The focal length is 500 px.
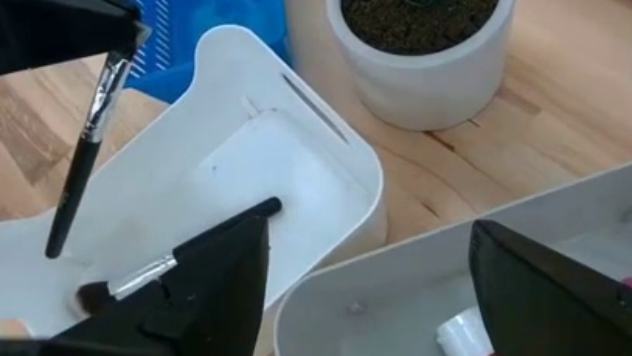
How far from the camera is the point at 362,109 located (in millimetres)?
319

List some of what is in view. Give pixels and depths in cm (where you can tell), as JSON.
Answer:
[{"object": "silver ferrule", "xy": [117, 69], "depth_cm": 16.3}, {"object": "thin dark paintbrush", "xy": [81, 167]}]

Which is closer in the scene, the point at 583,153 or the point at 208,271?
the point at 208,271

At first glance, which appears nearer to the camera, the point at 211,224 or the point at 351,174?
the point at 351,174

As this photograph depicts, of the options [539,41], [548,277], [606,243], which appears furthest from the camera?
[539,41]

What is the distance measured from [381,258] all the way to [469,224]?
3.9cm

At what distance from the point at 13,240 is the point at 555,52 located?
32.7 cm

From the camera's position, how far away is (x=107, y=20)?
0.151 meters

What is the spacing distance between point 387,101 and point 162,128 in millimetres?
130

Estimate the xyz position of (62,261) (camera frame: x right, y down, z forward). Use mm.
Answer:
(-155, 51, 313)

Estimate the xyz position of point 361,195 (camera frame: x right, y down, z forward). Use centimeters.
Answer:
(2.6, 1.0, 29.4)

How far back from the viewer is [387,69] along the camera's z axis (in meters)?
0.243

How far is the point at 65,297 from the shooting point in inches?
12.07

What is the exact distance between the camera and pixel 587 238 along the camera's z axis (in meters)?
0.255

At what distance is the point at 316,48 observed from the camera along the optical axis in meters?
0.345

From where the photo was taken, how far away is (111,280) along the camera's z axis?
1.039 ft

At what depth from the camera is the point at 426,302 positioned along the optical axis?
26.5 centimetres

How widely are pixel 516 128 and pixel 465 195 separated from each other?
5.0 cm
